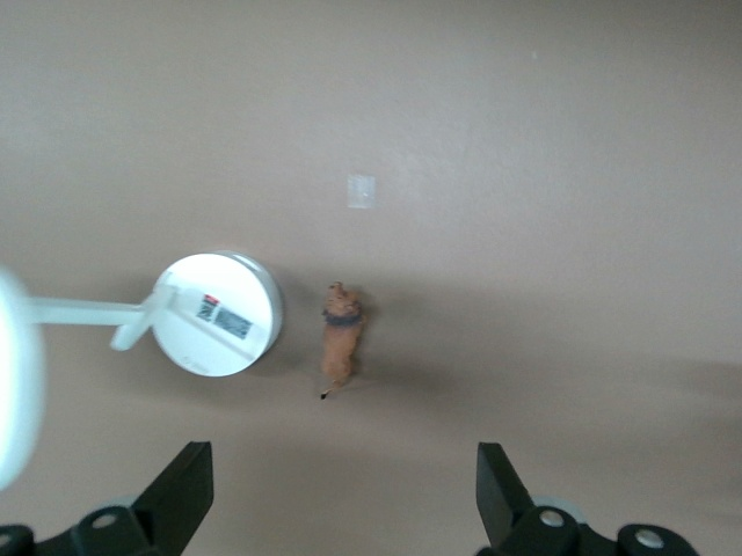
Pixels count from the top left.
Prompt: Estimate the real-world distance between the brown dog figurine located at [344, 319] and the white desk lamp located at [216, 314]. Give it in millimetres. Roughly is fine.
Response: 137 millimetres.

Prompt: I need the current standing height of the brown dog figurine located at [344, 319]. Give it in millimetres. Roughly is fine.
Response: 76 millimetres.

